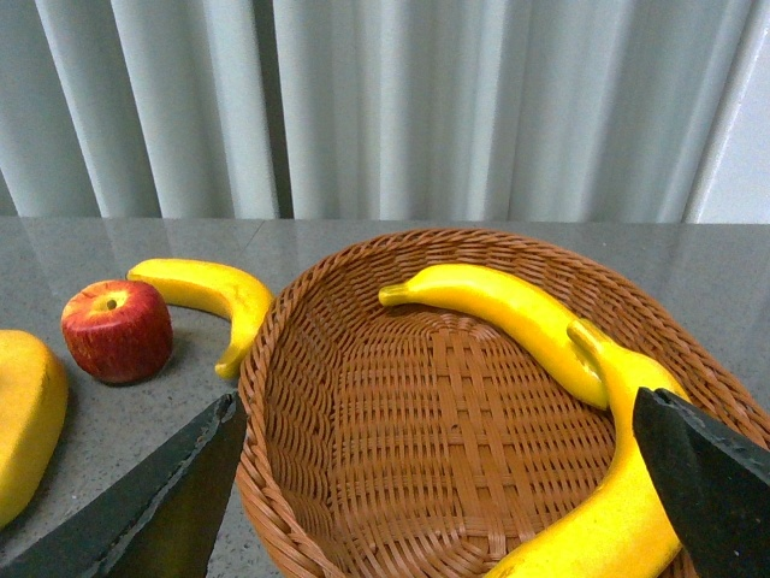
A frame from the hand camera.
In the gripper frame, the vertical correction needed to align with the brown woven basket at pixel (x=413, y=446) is 5.8 inches down.
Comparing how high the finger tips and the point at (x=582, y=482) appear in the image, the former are higher.
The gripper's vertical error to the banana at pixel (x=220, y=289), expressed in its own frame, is 4.8 inches down.
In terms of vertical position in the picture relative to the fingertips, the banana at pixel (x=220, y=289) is further up.
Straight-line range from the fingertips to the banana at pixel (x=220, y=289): 12.8 inches.
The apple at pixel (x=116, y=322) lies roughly 11.3 inches from the fingertips.
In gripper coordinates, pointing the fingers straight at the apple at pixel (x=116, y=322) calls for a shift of 7.4 inches left and 4.1 inches down.
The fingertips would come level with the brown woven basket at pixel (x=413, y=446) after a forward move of 4.8 inches.
